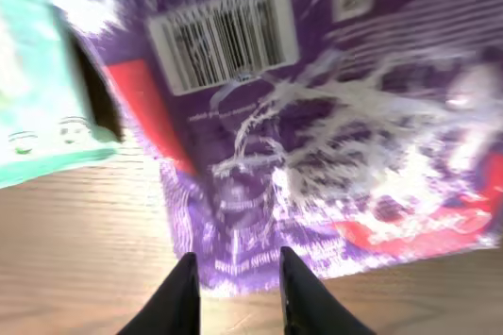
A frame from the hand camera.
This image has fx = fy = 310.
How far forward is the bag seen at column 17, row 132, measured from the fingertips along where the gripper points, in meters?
0.022 meters forward.
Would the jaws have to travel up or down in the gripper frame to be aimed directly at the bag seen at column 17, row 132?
Move up.
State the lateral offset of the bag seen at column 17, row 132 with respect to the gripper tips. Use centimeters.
I'd say 7.0 centimeters left.
